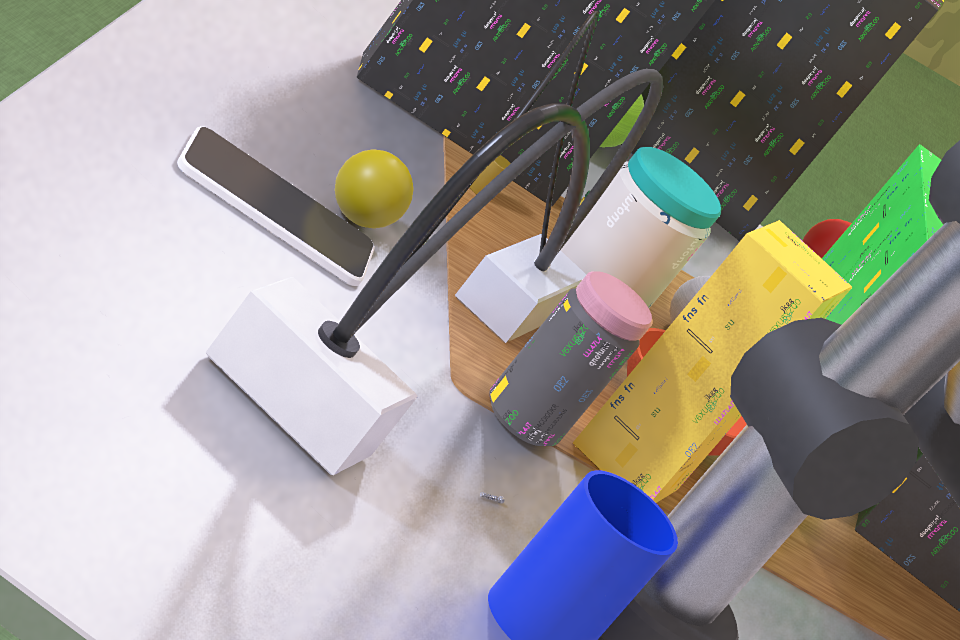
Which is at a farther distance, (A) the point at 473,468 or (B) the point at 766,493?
(A) the point at 473,468

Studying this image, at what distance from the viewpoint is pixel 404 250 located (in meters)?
1.584

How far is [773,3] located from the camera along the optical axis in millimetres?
2318

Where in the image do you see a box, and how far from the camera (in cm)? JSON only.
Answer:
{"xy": [702, 360], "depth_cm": 180.7}

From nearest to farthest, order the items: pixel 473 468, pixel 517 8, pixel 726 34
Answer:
pixel 473 468 < pixel 517 8 < pixel 726 34

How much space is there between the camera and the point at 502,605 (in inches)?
63.44

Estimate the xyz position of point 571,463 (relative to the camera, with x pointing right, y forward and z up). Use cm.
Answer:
(6.3, 184.0, -9.9)

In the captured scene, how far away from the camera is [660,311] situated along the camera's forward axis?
214.4 cm

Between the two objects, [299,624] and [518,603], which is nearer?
[299,624]

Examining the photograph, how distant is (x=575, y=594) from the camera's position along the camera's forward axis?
1.585 meters

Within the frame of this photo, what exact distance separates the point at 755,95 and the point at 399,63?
1.245 ft

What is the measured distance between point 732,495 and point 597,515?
0.115 m

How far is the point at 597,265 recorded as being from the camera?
1998mm

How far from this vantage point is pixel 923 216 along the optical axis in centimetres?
206.7

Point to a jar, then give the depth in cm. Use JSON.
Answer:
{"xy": [646, 223], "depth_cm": 197.7}

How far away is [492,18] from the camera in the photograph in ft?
6.898

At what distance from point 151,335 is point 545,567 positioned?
0.916 ft

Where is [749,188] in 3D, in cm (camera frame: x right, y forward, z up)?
(24.1, 237.2, 11.7)

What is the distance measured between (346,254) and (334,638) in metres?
0.431
